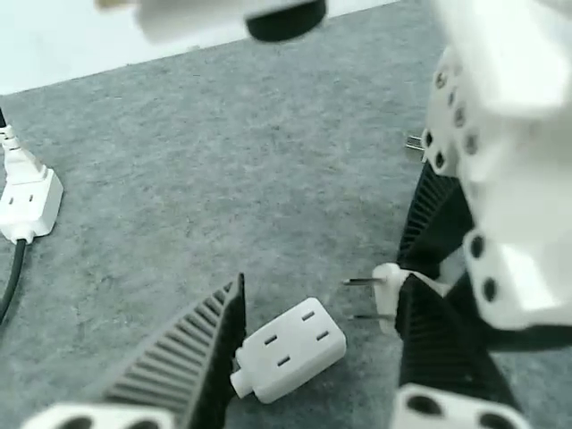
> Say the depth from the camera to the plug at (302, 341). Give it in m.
Its depth is about 0.171 metres.
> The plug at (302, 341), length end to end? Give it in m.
Around 0.049 metres long.
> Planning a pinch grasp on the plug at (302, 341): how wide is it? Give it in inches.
1.1 inches or so.
